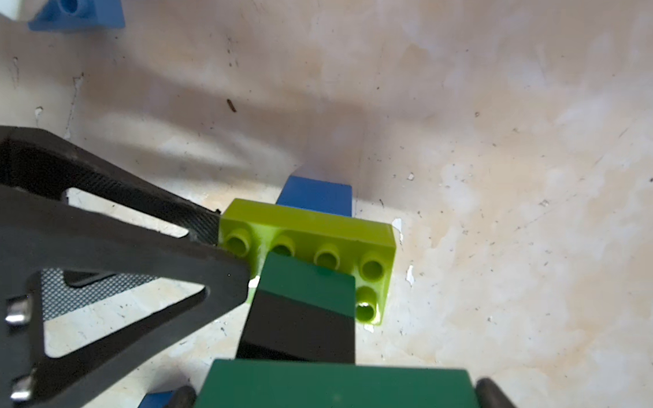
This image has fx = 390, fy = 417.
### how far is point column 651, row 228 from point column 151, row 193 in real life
23.1 cm.

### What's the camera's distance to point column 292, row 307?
12.4 cm.

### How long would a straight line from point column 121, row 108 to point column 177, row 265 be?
10.9 cm.

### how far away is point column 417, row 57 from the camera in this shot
17.1 cm.

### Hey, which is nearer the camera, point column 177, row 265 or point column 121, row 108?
Point column 177, row 265.

